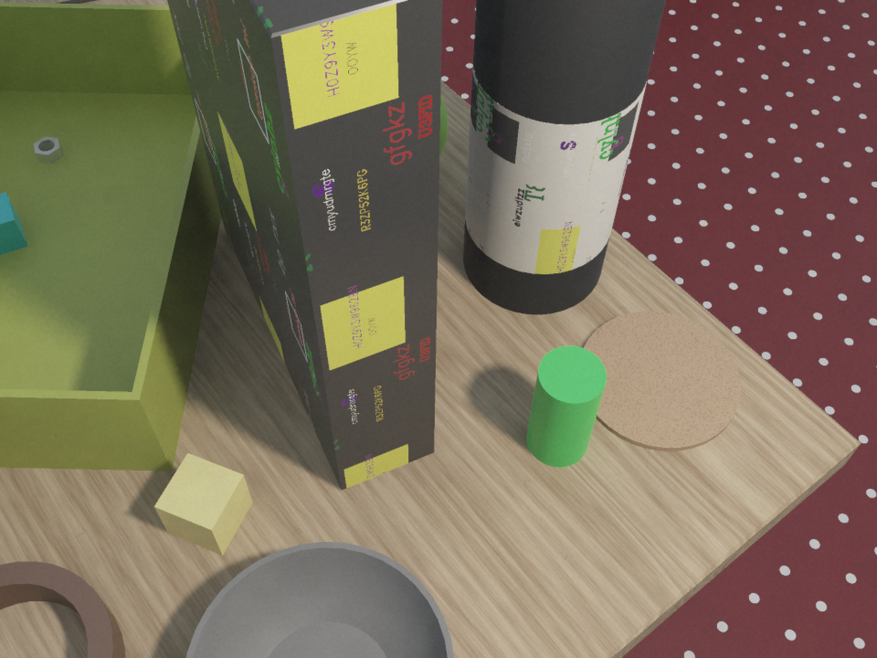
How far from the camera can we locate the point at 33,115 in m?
0.69

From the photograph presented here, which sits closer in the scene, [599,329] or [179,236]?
[179,236]

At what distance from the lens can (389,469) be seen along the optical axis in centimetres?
53.3

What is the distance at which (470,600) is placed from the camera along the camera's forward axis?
49.4 cm

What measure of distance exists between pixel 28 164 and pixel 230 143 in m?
0.28

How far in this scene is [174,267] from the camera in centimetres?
52.8

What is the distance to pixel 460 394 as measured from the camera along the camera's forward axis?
56.4 cm

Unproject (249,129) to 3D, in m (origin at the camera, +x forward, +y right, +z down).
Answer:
(0.383, -0.074, -0.078)

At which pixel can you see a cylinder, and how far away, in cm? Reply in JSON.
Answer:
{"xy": [565, 405], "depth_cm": 48.5}

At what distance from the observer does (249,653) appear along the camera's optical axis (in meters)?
0.47

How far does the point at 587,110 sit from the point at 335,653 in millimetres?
287

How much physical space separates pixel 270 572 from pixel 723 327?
0.997 feet

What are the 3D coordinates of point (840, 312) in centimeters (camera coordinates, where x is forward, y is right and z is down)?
(142.0, 58.0, -2.4)

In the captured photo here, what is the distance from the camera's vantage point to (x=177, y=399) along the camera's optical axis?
541 mm

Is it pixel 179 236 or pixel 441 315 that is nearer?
pixel 179 236

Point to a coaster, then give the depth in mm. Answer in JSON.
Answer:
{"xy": [664, 381], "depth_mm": 566}

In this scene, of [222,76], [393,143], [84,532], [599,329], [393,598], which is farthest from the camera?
[599,329]

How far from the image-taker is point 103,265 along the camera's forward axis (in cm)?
61.1

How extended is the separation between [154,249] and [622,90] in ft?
1.03
